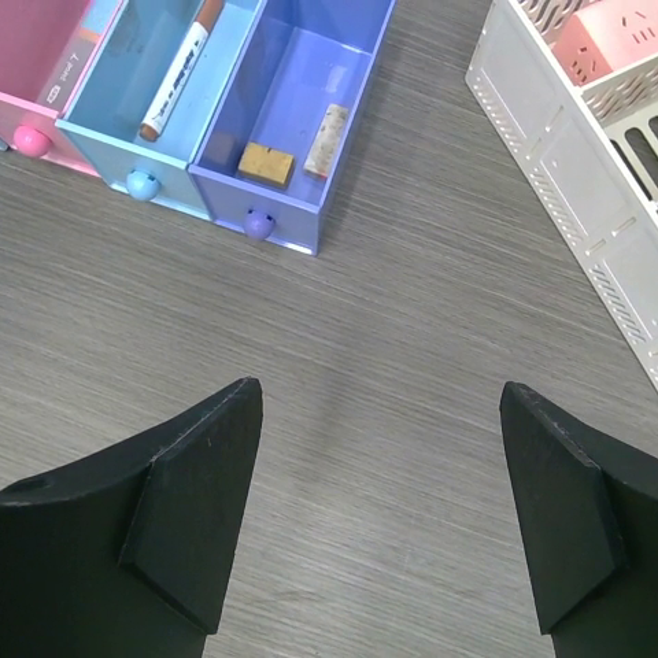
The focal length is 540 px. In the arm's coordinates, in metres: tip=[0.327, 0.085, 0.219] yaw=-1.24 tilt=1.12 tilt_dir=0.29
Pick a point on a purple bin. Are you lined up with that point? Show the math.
Purple bin: pixel (359, 96)
Spot straight below the gripper: (355, 433)
Gap right in the picture ≈ -0.004 m
Gap up in the picture ≈ 0.191 m
Picture right, in the arm's axes = (cos(yaw), sin(yaw)) = (cos(-1.24), sin(-1.24)) = (0.325, -0.946)
Picture up, in the arm's axes = (-sin(yaw), cos(yaw)) = (0.946, 0.325)
Move = gap right · picture right + gap up · picture up = -0.004 · (0.325, -0.946) + 0.191 · (0.946, 0.325) = (0.179, 0.066) m
Goal = tip + move = (0.327, 0.085) + (0.179, 0.066) = (0.506, 0.151) m
Length of the move = √(0.179² + 0.066²) = 0.191 m
Lined up (within 0.02 m)? 0.191 ≥ 0.02, so no
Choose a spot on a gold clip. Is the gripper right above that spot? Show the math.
Gold clip: pixel (266, 163)
Spot straight below the gripper: (355, 433)
Gap right in the picture ≈ -0.064 m
Gap up in the picture ≈ 0.175 m
Picture right, in the arm's axes = (cos(yaw), sin(yaw)) = (cos(-1.24), sin(-1.24)) = (0.325, -0.946)
Picture up, in the arm's axes = (-sin(yaw), cos(yaw)) = (0.946, 0.325)
Move = gap right · picture right + gap up · picture up = -0.064 · (0.325, -0.946) + 0.175 · (0.946, 0.325) = (0.145, 0.117) m
Goal = tip + move = (0.327, 0.085) + (0.145, 0.117) = (0.472, 0.202) m
Length of the move = √(0.145² + 0.117²) = 0.186 m
Lined up (within 0.02 m)? 0.186 ≥ 0.02, so no
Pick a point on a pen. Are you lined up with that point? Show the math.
Pen: pixel (181, 69)
Spot straight below the gripper: (355, 433)
Gap right in the picture ≈ -0.128 m
Gap up in the picture ≈ 0.247 m
Picture right, in the arm's axes = (cos(yaw), sin(yaw)) = (cos(-1.24), sin(-1.24)) = (0.325, -0.946)
Picture up, in the arm's axes = (-sin(yaw), cos(yaw)) = (0.946, 0.325)
Move = gap right · picture right + gap up · picture up = -0.128 · (0.325, -0.946) + 0.247 · (0.946, 0.325) = (0.192, 0.201) m
Goal = tip + move = (0.327, 0.085) + (0.192, 0.201) = (0.519, 0.286) m
Length of the move = √(0.192² + 0.201²) = 0.278 m
Lined up (within 0.02 m)? 0.278 ≥ 0.02, so no
